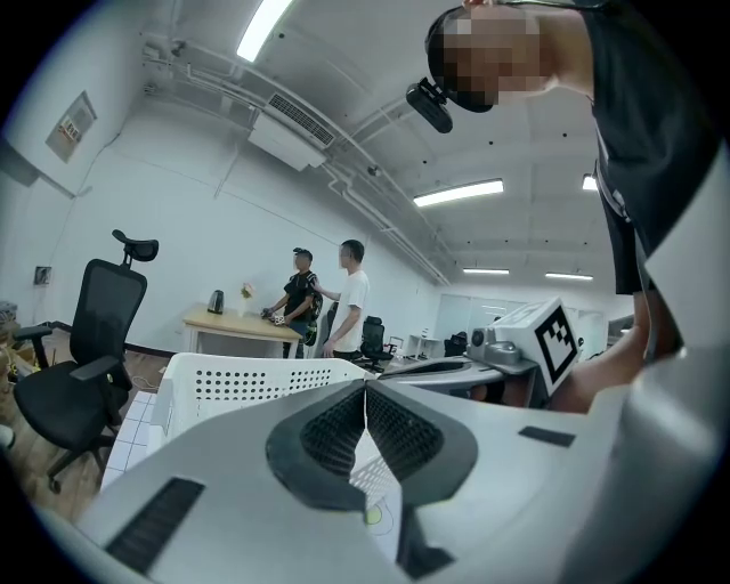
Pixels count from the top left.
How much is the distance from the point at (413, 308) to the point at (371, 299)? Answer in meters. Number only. 1.888
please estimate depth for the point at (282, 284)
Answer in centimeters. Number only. 236.3
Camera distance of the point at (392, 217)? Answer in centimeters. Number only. 347.6
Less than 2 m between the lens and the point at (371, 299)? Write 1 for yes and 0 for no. 0
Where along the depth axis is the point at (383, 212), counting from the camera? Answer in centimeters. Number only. 326.4
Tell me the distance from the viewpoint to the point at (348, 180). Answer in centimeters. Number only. 223.0
